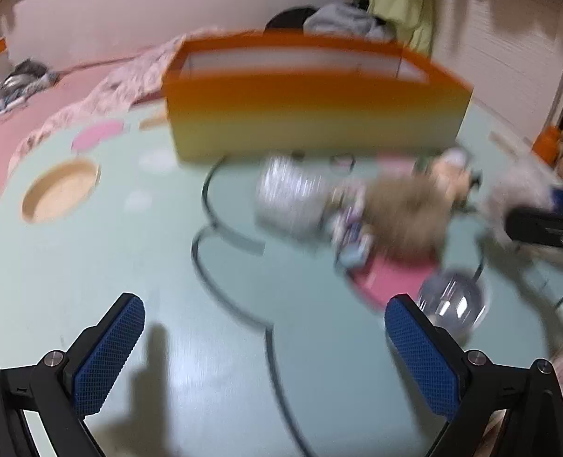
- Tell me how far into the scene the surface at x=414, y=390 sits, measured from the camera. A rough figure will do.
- About 5 in
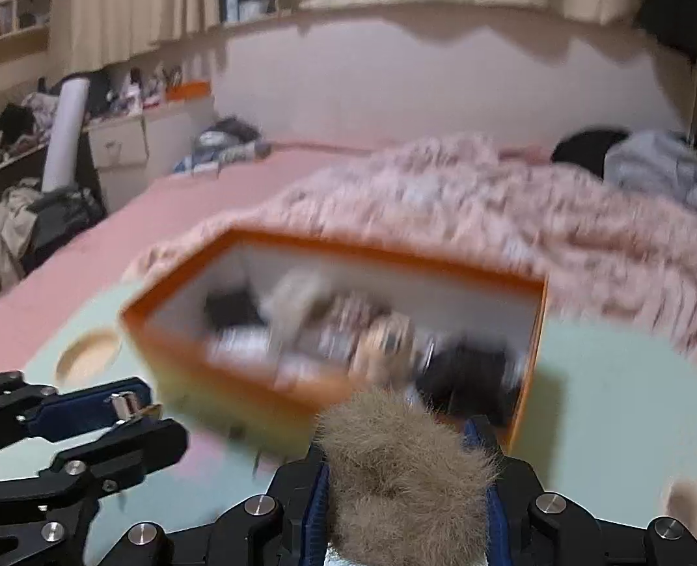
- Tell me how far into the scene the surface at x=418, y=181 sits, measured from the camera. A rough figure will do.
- About 27 in
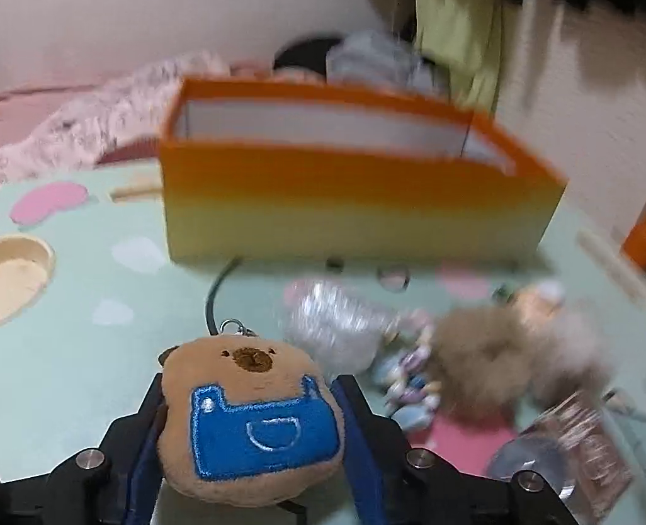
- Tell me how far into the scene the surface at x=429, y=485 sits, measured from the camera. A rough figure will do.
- About 3 in
